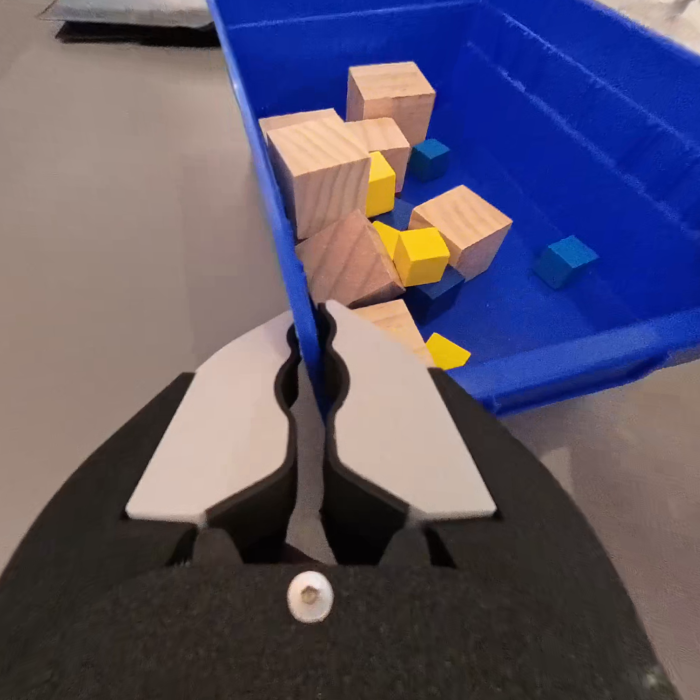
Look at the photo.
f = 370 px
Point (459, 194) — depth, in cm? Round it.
22 centimetres
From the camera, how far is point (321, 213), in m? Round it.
0.19 metres
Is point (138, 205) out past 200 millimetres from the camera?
yes
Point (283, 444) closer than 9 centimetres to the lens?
yes
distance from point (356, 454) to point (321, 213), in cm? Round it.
14 centimetres
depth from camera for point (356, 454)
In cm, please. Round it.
7 centimetres
